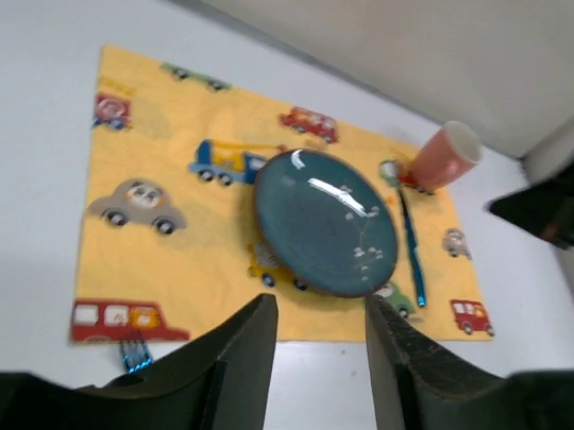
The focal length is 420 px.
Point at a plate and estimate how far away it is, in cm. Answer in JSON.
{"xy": [325, 224], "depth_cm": 54.2}
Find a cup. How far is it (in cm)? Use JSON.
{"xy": [453, 150], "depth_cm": 62.8}
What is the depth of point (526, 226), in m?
0.437
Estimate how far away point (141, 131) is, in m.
0.466
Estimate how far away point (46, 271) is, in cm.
35.5
